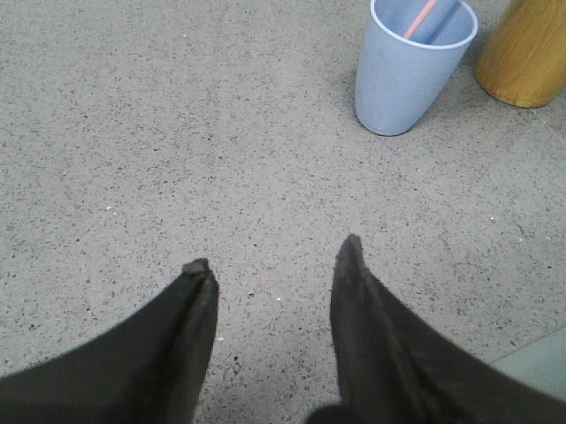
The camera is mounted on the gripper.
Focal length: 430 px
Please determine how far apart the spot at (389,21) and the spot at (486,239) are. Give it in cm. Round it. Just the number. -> 19
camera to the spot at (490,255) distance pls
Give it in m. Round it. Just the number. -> 0.33
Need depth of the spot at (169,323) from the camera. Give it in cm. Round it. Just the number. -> 8
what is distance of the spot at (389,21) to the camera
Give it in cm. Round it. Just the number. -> 35
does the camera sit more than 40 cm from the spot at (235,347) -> No.
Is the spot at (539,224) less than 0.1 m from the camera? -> No.
